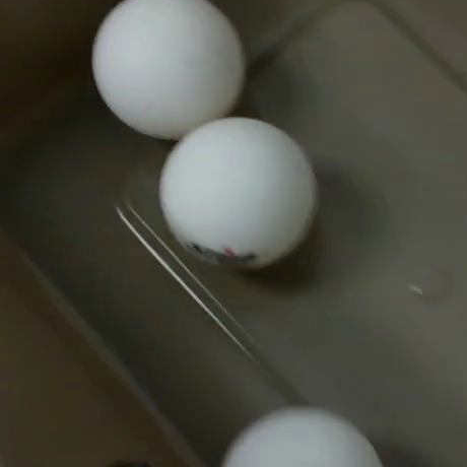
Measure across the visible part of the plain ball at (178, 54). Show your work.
Real span ≈ 4.1 cm
Opposite edges: (100, 94), (234, 27)
Span in the image = √((234 − 100)² + (94 − 27)²) = 150 px
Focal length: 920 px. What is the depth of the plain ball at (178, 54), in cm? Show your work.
Depth = focal length × real span / span in the image = 920 × 4.1 / 150 = 25.1 cm
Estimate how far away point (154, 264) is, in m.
0.264
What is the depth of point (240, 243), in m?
0.238
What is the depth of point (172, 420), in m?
0.252
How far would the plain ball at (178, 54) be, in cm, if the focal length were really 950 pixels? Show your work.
Depth = focal length × real span / span in the image = 950 × 4.1 / 150 = 26.0 cm
